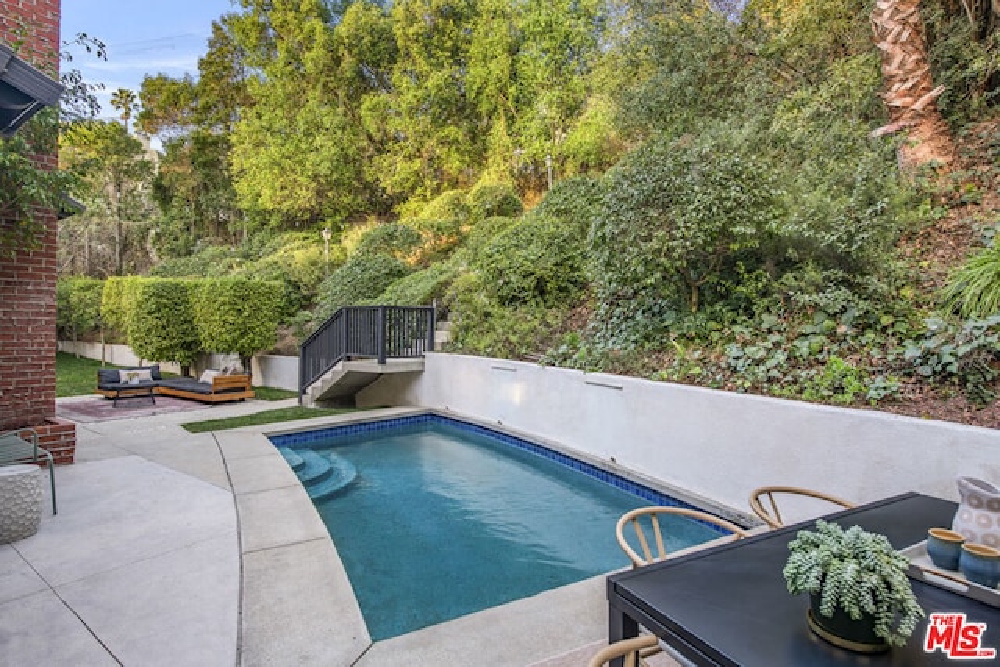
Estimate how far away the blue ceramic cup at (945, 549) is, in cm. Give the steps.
Edge pixels: (945, 528), (945, 570)
True size ≈ 12.4 cm
Size in pixels = 570 - 528 = 42 px
Focal length ≈ 520 px
Depth = focal length · true size / size in pixels = 520 · 12.4 / 42 = 153.5 cm
